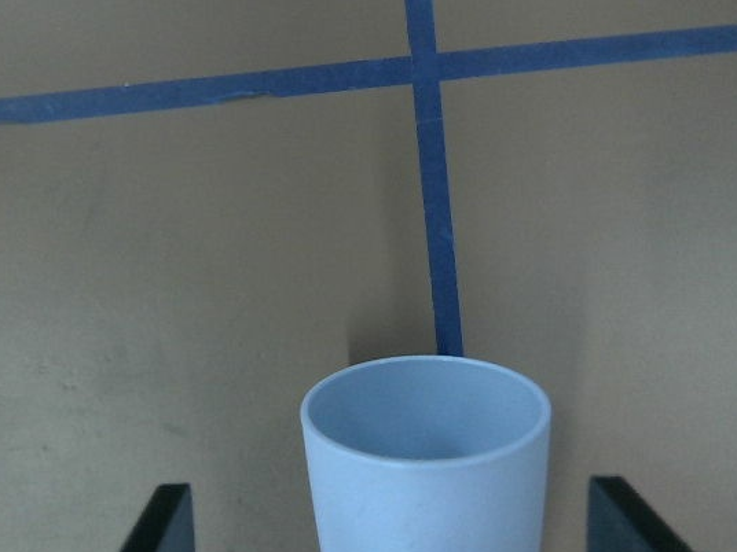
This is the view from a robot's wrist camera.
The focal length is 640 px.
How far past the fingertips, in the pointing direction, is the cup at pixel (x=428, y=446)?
0.072 m forward.
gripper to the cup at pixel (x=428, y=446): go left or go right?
The answer is right.
